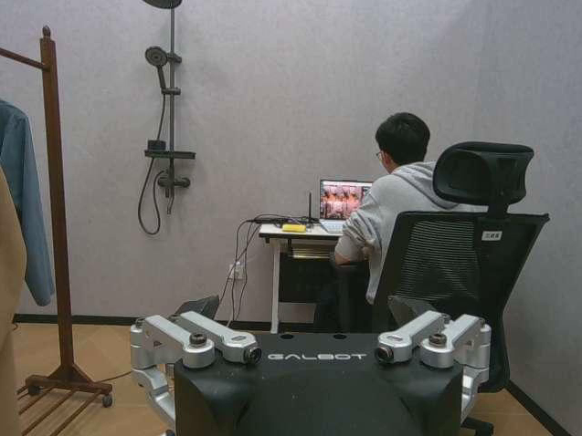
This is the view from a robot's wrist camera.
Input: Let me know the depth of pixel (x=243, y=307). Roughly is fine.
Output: 2.3 meters
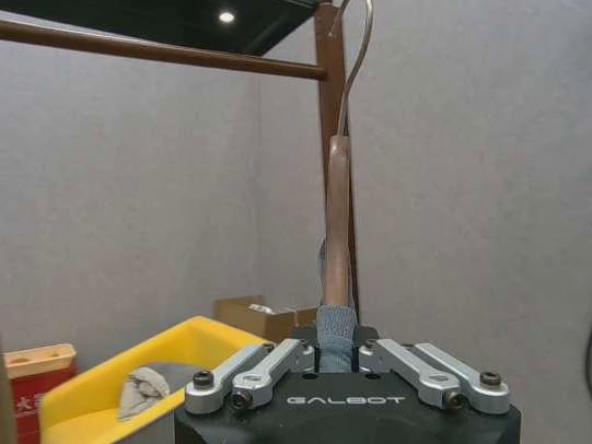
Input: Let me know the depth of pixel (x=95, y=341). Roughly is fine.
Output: 2.1 meters
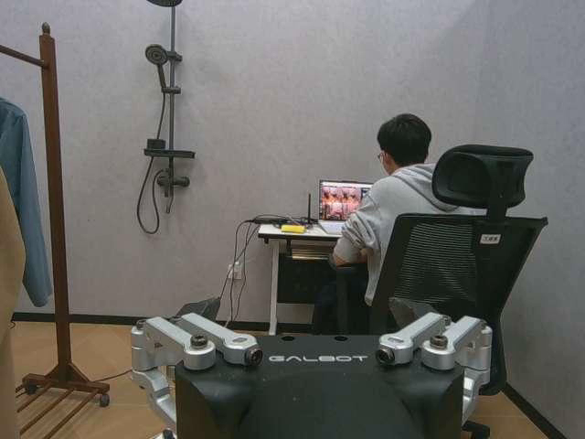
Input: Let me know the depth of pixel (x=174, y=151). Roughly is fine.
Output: 2.1 meters
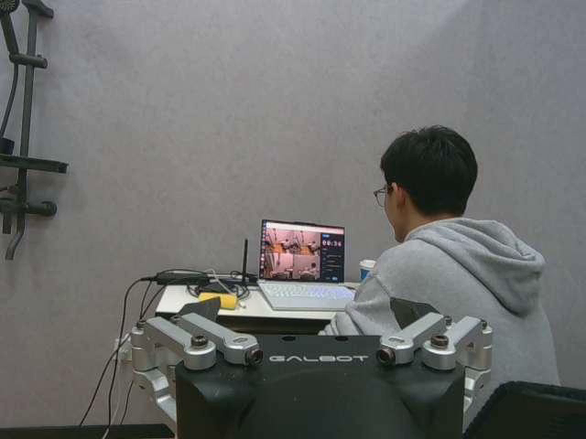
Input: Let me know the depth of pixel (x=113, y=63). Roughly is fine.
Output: 1.4 meters
